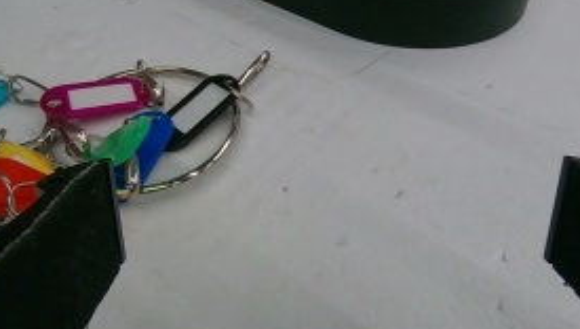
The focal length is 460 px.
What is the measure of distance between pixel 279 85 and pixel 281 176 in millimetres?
60

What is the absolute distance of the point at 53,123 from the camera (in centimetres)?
19.8

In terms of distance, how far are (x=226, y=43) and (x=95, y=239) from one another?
19.1cm

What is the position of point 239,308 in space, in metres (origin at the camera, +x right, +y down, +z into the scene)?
(-0.016, 0.046, 0.147)

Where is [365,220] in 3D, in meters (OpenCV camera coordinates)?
(0.028, 0.021, 0.171)

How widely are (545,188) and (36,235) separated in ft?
0.592

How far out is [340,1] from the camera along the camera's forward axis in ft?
0.817

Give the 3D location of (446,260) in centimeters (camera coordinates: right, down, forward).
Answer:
(5.4, 3.3, 16.0)

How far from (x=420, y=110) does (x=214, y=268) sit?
121 millimetres

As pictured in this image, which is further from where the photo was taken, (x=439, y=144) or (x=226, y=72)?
(x=226, y=72)

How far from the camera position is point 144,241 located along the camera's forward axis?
16.5 centimetres

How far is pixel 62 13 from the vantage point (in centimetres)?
27.9

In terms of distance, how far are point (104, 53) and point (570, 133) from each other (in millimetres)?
235

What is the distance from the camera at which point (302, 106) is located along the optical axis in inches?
8.52

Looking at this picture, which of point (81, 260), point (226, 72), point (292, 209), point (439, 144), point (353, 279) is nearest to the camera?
point (81, 260)

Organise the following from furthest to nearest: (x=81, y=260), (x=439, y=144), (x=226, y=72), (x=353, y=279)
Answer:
(x=226, y=72)
(x=439, y=144)
(x=353, y=279)
(x=81, y=260)

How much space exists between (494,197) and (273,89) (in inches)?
4.38

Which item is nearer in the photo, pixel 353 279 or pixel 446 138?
pixel 353 279

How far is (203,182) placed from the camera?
0.603ft

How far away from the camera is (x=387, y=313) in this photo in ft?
0.480

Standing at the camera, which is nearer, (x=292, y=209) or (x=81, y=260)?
(x=81, y=260)

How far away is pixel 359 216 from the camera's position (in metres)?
0.173

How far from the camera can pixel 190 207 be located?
17.5 centimetres
